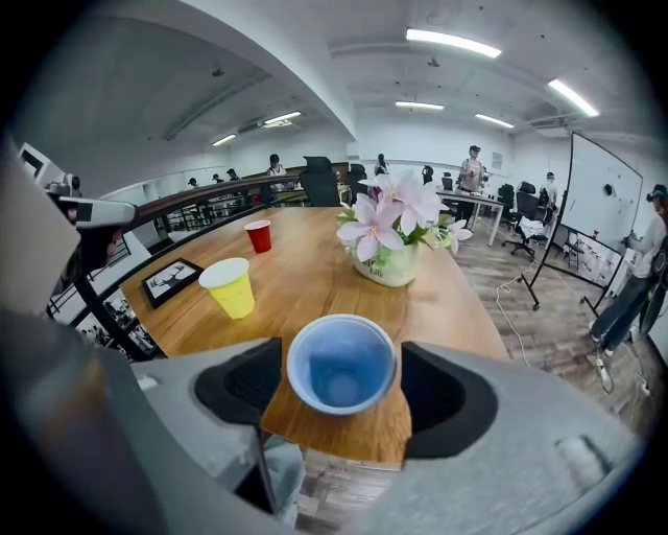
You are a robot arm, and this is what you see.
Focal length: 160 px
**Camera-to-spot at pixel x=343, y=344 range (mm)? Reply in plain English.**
Close to 104 mm.

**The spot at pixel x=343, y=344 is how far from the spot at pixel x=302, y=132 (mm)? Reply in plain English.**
About 6615 mm, straight-line.

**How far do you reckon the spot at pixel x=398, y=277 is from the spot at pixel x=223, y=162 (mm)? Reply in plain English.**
About 7242 mm apart.

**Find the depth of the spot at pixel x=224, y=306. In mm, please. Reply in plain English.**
Somewhere near 201 mm.

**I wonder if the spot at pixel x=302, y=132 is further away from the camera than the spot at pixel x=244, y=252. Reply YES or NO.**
YES

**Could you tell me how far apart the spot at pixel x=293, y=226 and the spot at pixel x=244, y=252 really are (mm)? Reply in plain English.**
Best guess: 254 mm.

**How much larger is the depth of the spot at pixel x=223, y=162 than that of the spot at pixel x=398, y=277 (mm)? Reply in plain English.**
About 4298 mm further away.

